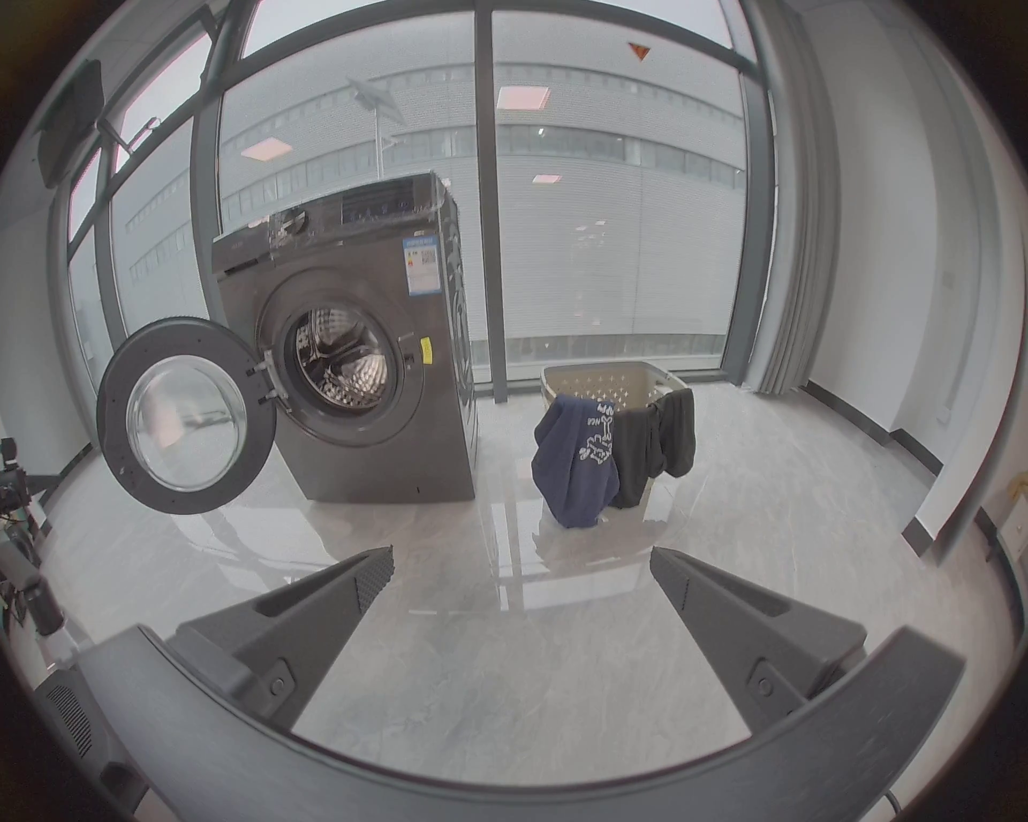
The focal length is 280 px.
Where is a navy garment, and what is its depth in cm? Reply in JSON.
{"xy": [573, 463], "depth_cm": 62.5}
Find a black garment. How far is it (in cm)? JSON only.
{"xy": [655, 438], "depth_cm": 65.2}
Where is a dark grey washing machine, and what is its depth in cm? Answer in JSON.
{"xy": [344, 289], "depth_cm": 49.9}
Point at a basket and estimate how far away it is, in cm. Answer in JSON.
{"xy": [629, 383], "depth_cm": 88.6}
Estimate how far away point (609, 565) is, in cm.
61.9
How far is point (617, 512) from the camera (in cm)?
76.2
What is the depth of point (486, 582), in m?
0.601
